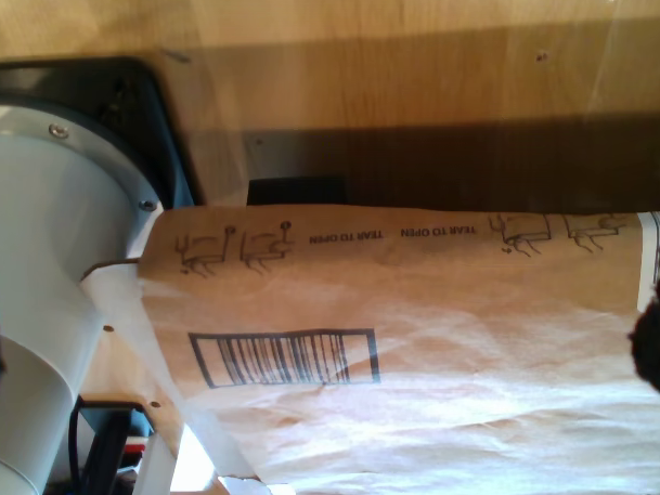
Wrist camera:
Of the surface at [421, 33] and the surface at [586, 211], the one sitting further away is the surface at [586, 211].
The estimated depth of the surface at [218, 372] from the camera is 28 cm.
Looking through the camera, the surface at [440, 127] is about 31 cm away.
